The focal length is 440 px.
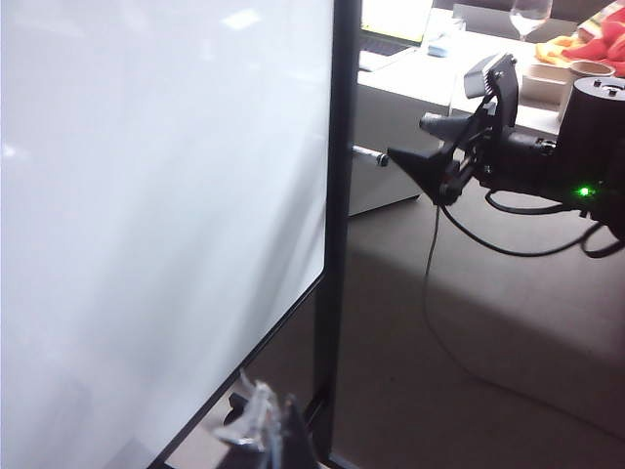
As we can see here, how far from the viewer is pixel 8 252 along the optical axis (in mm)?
235

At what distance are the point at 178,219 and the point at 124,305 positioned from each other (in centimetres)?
7.3

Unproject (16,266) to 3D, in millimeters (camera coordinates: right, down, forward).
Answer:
(-165, 17, 241)

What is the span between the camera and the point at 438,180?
46.4 centimetres

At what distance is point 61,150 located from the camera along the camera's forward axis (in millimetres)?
241

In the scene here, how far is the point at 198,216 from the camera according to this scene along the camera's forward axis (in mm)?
358

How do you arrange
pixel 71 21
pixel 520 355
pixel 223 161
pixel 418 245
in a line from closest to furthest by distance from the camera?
1. pixel 71 21
2. pixel 223 161
3. pixel 520 355
4. pixel 418 245

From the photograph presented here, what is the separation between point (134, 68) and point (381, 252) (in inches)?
59.72

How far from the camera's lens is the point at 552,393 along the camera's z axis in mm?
1260

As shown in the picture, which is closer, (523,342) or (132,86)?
(132,86)

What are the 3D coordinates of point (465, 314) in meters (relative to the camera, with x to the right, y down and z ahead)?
(0.484, 0.263, 1.487)

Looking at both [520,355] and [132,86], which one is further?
[520,355]

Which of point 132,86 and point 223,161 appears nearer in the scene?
point 132,86

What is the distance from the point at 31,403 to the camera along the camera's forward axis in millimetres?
280

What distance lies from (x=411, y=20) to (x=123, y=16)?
1.081 metres

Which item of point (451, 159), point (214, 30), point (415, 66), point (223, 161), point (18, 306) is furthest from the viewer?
point (415, 66)

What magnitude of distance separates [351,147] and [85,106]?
0.336m

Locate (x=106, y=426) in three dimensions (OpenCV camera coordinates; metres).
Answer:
(-0.168, 0.150, 0.350)

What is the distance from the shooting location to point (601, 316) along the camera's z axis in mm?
1482

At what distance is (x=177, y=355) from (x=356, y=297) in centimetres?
117.7

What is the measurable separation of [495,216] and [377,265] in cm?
62.5

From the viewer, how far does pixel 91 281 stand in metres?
0.288

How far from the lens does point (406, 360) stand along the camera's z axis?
1346mm
